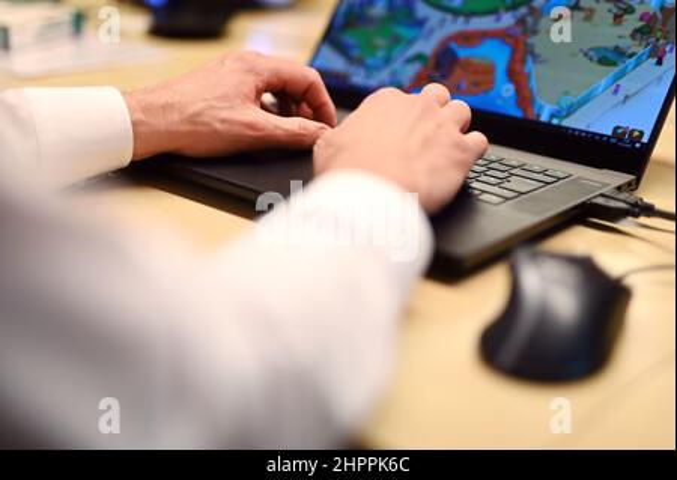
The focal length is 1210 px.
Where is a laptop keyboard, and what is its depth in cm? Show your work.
Location: (509, 179)
Opposite edges: (467, 181), (570, 175)
Size in the image = √((570 - 467)² + (181 - 175)²) = 103 px
Actual size ≈ 8.4 cm
Distance = focal length · actual size / size in the image = 1210 · 8.4 / 103 = 98.7 cm
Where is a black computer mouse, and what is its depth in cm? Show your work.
Location: (555, 318)
Opposite edges: (495, 367), (608, 276)
Size in the image = √((608 - 495)² + (367 - 276)²) = 145 px
Actual size ≈ 9.0 cm
Distance = focal length · actual size / size in the image = 1210 · 9.0 / 145 = 75.1 cm
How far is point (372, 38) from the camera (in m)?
1.243
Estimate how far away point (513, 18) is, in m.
1.133
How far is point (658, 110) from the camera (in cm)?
101.5
